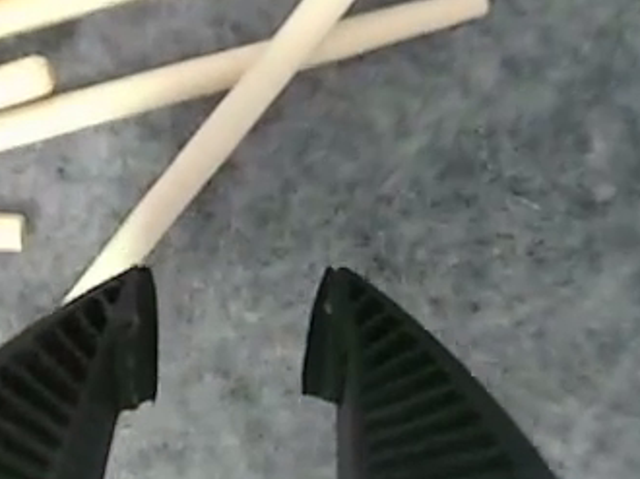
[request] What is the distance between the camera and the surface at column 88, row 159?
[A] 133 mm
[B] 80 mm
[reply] A
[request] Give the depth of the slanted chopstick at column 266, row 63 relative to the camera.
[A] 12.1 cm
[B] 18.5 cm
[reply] A
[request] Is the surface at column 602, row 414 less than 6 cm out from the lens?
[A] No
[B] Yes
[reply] A
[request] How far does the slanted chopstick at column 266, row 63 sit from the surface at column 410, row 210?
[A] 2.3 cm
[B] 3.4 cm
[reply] B
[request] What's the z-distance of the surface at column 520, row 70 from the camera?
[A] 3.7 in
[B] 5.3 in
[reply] B
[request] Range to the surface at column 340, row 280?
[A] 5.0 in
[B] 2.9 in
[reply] A
